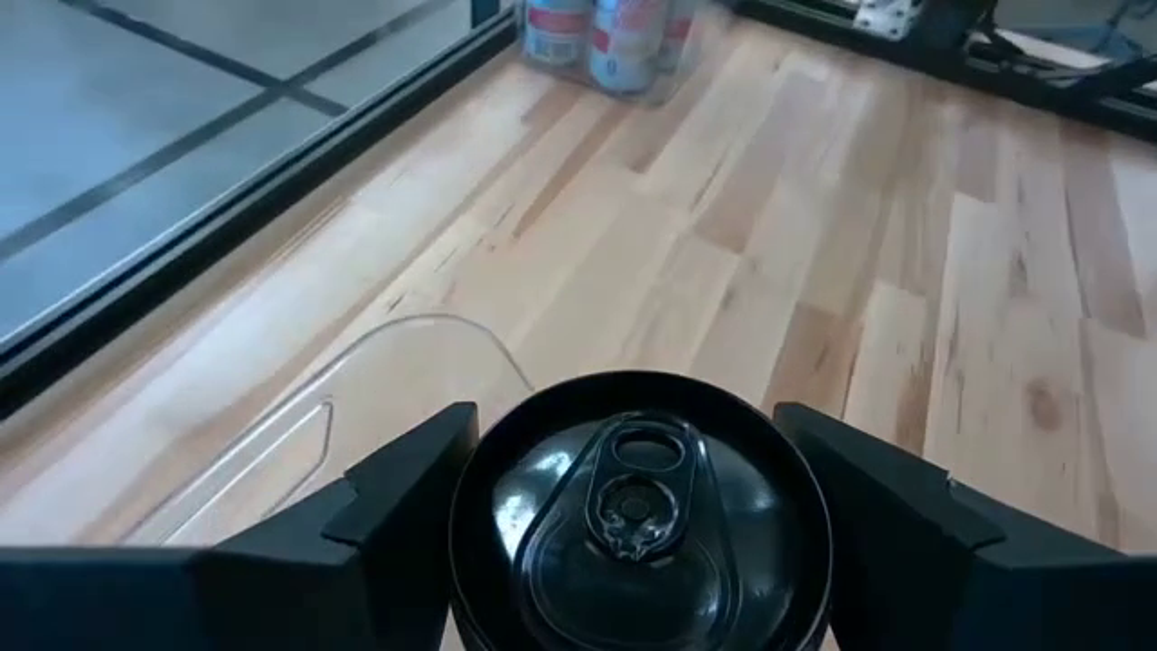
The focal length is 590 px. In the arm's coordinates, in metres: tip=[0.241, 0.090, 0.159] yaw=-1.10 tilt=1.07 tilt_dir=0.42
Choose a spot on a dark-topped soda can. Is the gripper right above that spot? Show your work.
Dark-topped soda can: at (633, 516)
Where the gripper would land: (636, 433)
Error right in the image ≈ -0.004 m
Error up in the image ≈ -0.023 m
Image right, in the arm's axes = (cos(yaw), sin(yaw)) = (cos(-1.10), sin(-1.10)) = (0.454, -0.891)
Image up, in the arm's axes = (-sin(yaw), cos(yaw)) = (0.891, 0.454)
Move = error right * image right + error up * image up = -0.004 * (0.454, -0.891) + (-0.023) * (0.891, 0.454) = (-0.022, -0.007) m
New position = tip + move = (0.241, 0.090) + (-0.022, -0.007) = (0.219, 0.083) m
Distance to move = sqrt((-0.022)^2 + (-0.007)^2) = 0.023 m
Lined up (within 0.02 m)? 0.023 >= 0.02, so no
